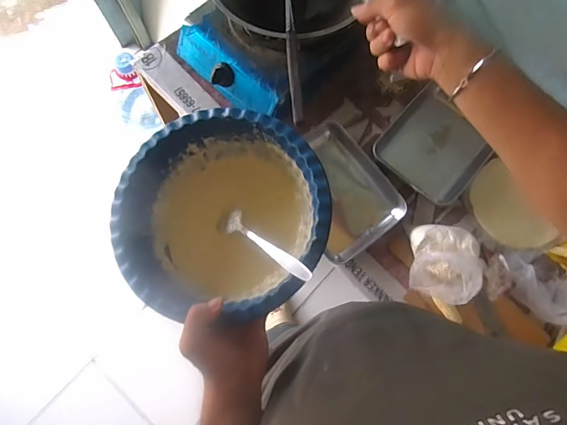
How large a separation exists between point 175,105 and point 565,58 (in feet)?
2.62

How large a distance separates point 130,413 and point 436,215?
1285 mm

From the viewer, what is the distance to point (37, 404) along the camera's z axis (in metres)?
1.69

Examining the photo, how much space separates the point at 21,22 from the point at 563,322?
2489 millimetres

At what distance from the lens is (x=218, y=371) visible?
0.41 metres

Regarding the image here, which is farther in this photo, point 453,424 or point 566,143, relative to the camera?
point 566,143

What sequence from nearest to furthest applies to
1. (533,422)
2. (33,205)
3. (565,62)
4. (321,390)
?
(533,422) → (321,390) → (565,62) → (33,205)

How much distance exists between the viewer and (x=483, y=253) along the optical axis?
0.78 metres

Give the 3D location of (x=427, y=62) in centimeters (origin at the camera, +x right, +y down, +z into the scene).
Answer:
(14.8, -15.4, 40.6)

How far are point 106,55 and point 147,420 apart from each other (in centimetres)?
175.0

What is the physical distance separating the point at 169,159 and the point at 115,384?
1279 mm

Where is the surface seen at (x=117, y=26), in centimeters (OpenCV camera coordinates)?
(-65.0, -73.4, 163.7)

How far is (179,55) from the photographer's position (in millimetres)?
927

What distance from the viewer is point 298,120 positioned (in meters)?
0.62

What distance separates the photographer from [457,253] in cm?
73.4

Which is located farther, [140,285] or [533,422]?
[140,285]

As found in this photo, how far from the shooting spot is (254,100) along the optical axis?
878 millimetres

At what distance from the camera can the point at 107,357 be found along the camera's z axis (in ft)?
4.92

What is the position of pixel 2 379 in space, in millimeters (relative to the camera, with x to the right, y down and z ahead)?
(-1042, 622, 1610)

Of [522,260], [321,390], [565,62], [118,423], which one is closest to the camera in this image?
[321,390]

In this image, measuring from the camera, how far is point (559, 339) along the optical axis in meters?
0.75

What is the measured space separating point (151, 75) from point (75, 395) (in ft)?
3.79

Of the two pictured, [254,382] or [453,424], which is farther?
[254,382]
